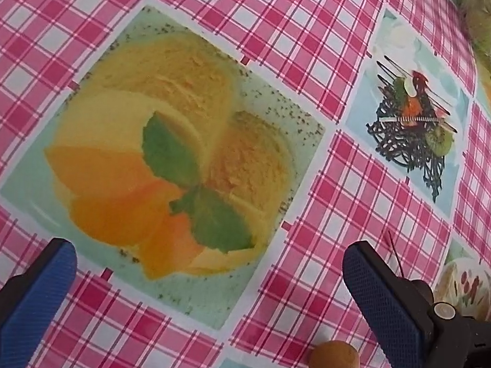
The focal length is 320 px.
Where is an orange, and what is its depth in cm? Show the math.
Pixel: (124, 221)
Opposite edges: (124, 196), (135, 244)
Size in the image = √((135 − 124)² + (244 − 196)²) = 49 px
True size ≈ 2.1 cm
Depth = focal length × true size ÷ size in the image = 320 × 2.1 ÷ 49 = 13.7 cm
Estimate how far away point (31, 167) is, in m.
0.122
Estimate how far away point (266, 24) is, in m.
0.168
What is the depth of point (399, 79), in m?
0.188
